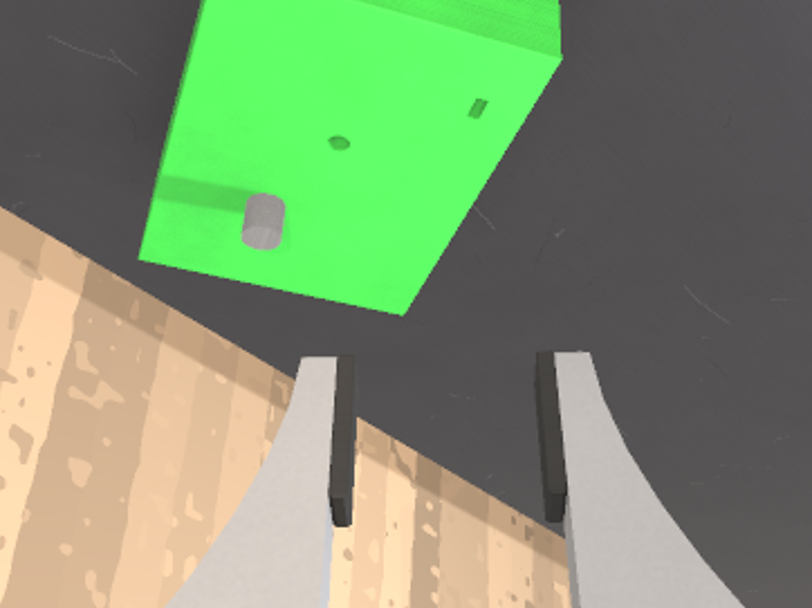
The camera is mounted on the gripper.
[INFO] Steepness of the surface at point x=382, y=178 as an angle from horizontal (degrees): 0
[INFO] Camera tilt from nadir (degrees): 57
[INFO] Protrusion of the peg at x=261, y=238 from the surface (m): 0.016
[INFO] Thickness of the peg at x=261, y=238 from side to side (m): 0.015
